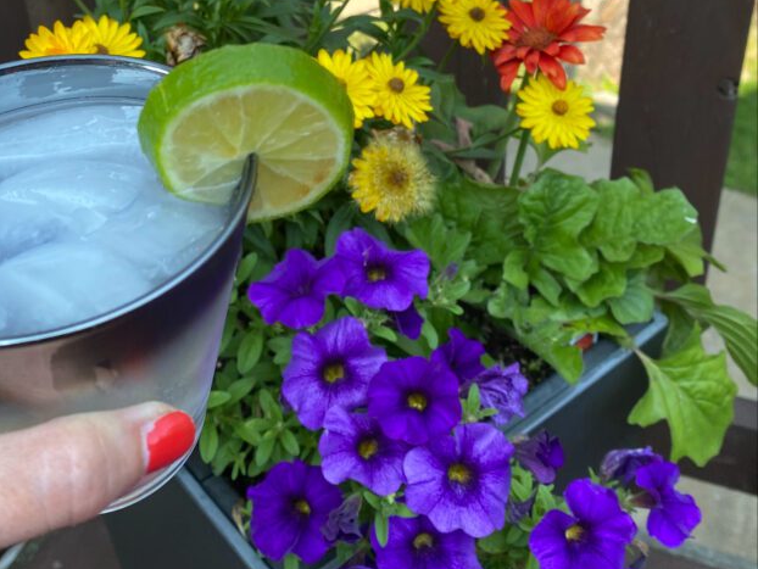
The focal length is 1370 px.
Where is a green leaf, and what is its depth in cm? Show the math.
Pixel: (689, 401)
Endpoints: (676, 352), (701, 466)
Span in pixels = √((701 - 676)² + (466 - 352)²) = 117 px
Real span ≈ 5.4 cm
Depth = focal length × real span / span in pixels = 1370 × 5.4 / 117 = 63.2 cm
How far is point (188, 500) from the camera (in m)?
0.56
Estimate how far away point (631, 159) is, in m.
0.76
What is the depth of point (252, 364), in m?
0.58
